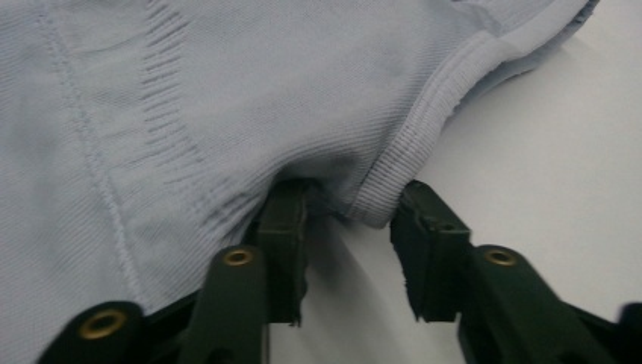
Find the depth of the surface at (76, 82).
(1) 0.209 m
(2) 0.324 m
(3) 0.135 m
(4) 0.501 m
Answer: 3
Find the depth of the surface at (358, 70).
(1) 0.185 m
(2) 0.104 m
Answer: 2
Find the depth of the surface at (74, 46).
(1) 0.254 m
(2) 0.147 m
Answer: 2
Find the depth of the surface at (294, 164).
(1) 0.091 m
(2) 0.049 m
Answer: 1
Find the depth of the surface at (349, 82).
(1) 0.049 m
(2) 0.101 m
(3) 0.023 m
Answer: 2
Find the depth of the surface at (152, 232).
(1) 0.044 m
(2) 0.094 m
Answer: 2
